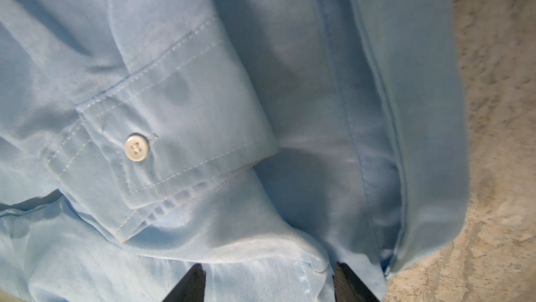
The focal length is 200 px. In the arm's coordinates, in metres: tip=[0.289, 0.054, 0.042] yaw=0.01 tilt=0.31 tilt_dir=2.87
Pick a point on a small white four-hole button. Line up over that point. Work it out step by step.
Small white four-hole button: pixel (136, 147)
Spot straight below the gripper: (273, 250)
Error right in the picture ≈ -0.063 m
Error up in the picture ≈ 0.051 m
Picture right, in the arm's axes = (cos(yaw), sin(yaw)) = (cos(0.01), sin(0.01)) = (1.000, 0.010)
Picture up, in the arm's axes = (-sin(yaw), cos(yaw)) = (-0.010, 1.000)
Move = error right · picture right + error up · picture up = -0.063 · (1.000, 0.010) + 0.051 · (-0.010, 1.000) = (-0.064, 0.050) m
Target = tip + move = (0.289, 0.054) + (-0.064, 0.050) = (0.225, 0.104) m
Distance to move = √((-0.064)² + 0.050²) = 0.081 m
Lined up to begin with (within 0.02 m)? 0.081 ≥ 0.02, so no
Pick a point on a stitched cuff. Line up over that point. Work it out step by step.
Stitched cuff: pixel (189, 144)
Spot straight below the gripper: (273, 250)
Error right in the picture ≈ -0.037 m
Error up in the picture ≈ 0.053 m
Picture right, in the arm's axes = (cos(yaw), sin(yaw)) = (cos(0.01), sin(0.01)) = (1.000, 0.010)
Picture up, in the arm's axes = (-sin(yaw), cos(yaw)) = (-0.010, 1.000)
Move = error right · picture right + error up · picture up = -0.037 · (1.000, 0.010) + 0.053 · (-0.010, 1.000) = (-0.038, 0.053) m
Target = tip + move = (0.289, 0.054) + (-0.038, 0.053) = (0.251, 0.107) m
Distance to move = √((-0.038)² + 0.053²) = 0.065 m
Lined up to begin with (within 0.02 m)? 0.065 ≥ 0.02, so no
